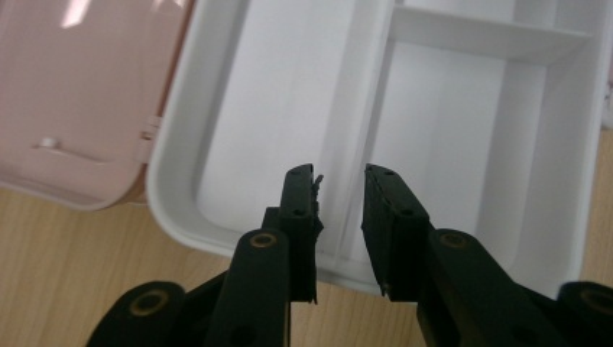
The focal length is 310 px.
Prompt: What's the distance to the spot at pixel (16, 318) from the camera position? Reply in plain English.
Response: 9.9 inches or so.

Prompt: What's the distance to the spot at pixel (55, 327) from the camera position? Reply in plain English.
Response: 9.8 inches or so.

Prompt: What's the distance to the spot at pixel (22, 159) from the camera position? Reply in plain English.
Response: 7.1 inches or so.

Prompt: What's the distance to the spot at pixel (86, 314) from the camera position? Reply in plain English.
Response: 9.8 inches or so.

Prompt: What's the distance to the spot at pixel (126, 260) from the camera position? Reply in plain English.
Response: 9.8 inches or so.

